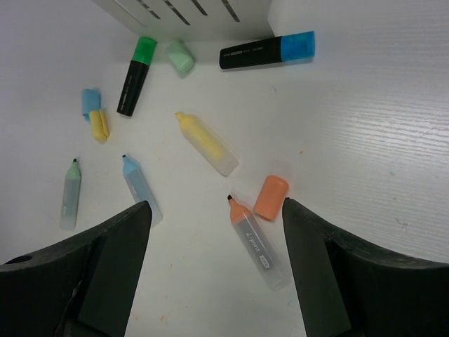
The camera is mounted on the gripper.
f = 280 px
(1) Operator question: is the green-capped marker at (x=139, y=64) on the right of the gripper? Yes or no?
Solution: No.
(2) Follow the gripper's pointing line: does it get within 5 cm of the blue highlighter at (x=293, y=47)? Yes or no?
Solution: No.
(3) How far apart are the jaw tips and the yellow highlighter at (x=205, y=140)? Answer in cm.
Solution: The fingertips are 17.3 cm from the yellow highlighter at (x=205, y=140).
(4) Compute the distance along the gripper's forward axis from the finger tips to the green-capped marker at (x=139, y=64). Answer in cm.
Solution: Around 26.0 cm forward.
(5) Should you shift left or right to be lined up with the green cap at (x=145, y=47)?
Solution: For the green cap at (x=145, y=47), it's left.
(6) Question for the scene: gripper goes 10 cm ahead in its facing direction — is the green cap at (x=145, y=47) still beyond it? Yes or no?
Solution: Yes.
